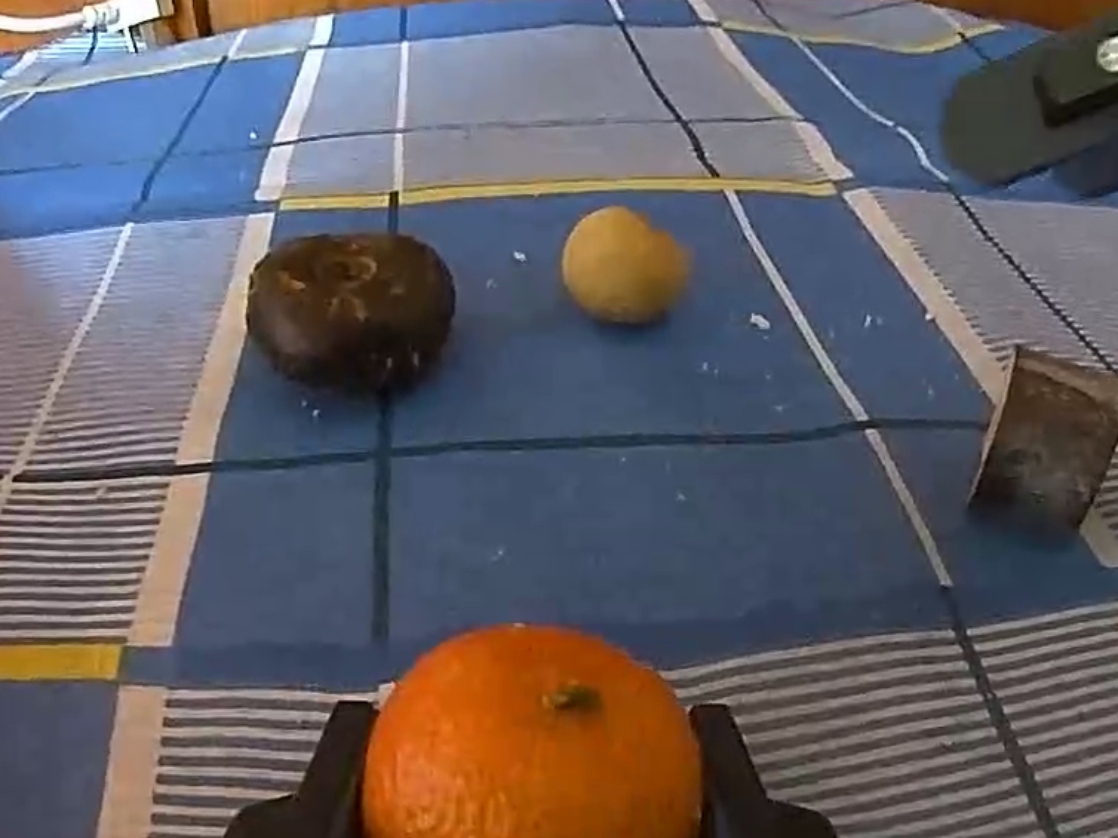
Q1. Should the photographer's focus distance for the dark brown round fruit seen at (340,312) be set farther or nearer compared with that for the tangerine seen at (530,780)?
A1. farther

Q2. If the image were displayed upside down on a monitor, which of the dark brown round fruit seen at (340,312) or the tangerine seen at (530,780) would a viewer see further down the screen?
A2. the dark brown round fruit

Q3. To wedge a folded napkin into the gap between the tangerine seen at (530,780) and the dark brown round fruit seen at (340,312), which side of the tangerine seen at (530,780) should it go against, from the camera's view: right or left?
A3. left

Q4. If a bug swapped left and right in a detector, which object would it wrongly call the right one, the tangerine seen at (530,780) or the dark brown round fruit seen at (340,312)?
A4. the dark brown round fruit

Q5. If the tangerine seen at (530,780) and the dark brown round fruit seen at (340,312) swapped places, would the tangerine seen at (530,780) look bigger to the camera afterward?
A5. no

